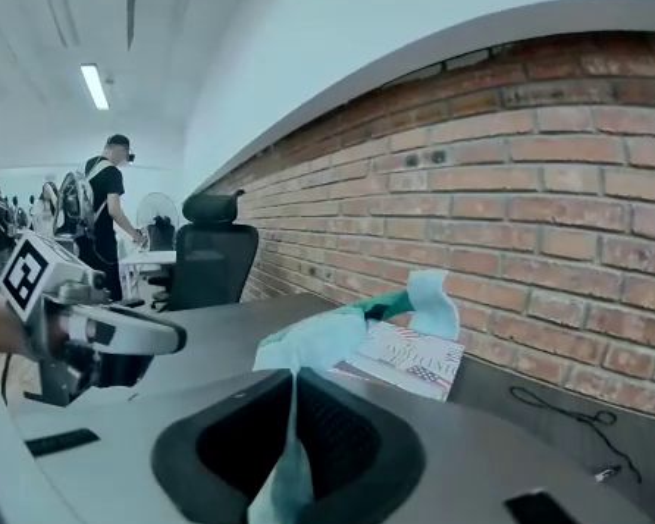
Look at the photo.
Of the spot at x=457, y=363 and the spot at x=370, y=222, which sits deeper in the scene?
The spot at x=370, y=222.

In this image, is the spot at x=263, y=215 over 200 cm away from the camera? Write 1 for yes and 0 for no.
0

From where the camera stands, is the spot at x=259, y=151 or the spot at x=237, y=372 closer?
The spot at x=237, y=372.

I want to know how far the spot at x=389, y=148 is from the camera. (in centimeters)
58.5 cm.

